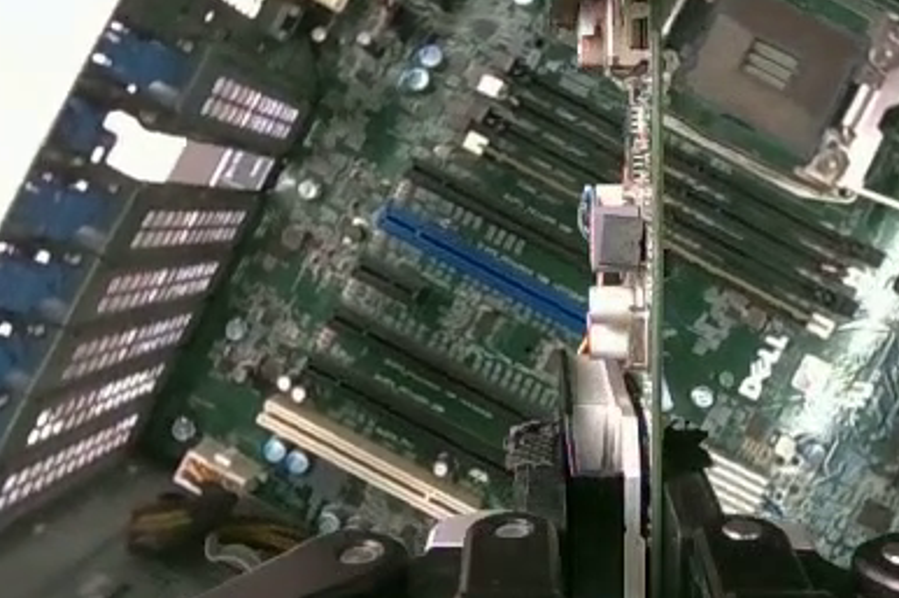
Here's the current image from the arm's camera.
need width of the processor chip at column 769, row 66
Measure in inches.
~2.3 in
